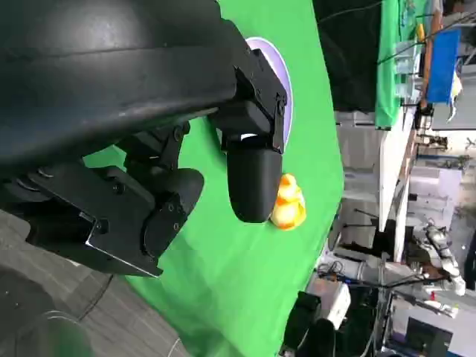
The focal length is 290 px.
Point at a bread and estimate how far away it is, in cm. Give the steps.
Position in the image: (288, 202)
Edges: (284, 230), (297, 183)
Apparent size = sqrt((297 - 284)^2 + (230 - 183)^2) = 49 px
Physical size ≈ 8.9 cm
Depth = focal length * physical size / apparent size = 290 * 8.9 / 49 = 52.7 cm
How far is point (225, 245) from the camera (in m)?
0.43
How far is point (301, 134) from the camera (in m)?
0.62
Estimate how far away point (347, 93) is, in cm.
108.3
